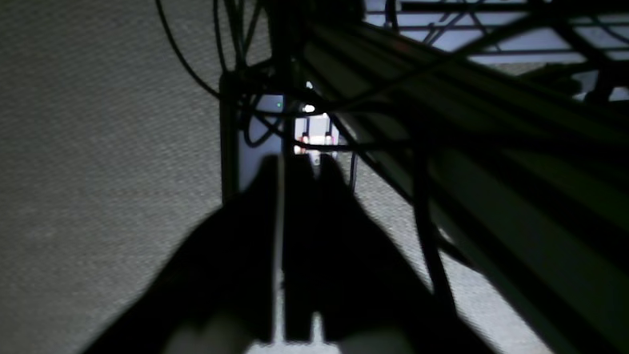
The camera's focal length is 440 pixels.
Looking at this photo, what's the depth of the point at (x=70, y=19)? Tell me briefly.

It's about 51.9 cm away.

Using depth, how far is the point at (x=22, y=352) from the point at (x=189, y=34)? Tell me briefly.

It comes to 59.0 cm.

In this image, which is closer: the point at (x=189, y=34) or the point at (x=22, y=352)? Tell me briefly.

Going with the point at (x=189, y=34).

